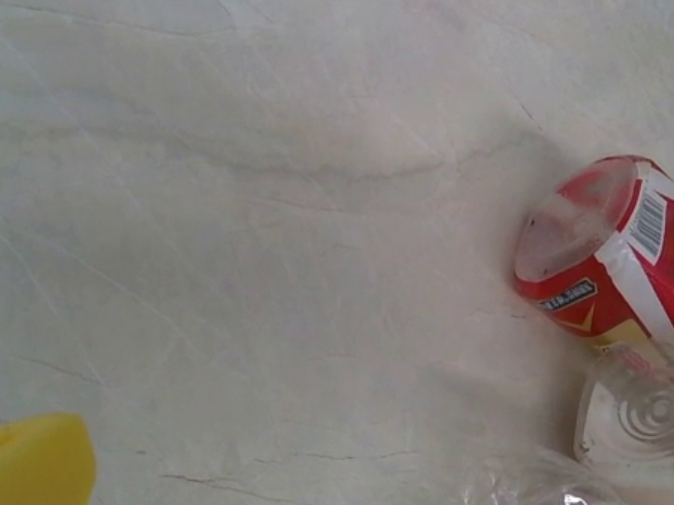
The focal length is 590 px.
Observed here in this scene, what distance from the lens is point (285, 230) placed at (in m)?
0.217

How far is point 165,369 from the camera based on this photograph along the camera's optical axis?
18.5 cm

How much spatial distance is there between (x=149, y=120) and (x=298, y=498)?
135 mm

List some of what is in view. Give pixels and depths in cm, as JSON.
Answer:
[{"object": "red-label bottle", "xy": [659, 274], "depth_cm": 21.1}]

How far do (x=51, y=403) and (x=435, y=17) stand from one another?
240mm

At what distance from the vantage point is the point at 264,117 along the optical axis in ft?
0.746

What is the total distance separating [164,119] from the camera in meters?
0.209

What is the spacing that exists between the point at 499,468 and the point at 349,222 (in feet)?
0.366

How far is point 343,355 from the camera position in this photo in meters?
0.213

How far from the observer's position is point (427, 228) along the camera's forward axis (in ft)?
0.813

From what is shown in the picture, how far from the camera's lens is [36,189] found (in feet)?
0.600

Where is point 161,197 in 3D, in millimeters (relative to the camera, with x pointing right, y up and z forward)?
(-58, 19, 200)

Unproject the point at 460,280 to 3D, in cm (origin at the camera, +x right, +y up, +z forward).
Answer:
(5.3, -1.2, 24.7)

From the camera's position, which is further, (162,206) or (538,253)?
(538,253)

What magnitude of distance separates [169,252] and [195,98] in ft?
0.198

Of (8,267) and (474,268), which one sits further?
(474,268)

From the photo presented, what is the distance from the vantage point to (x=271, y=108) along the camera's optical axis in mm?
231

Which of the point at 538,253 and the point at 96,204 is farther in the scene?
the point at 538,253
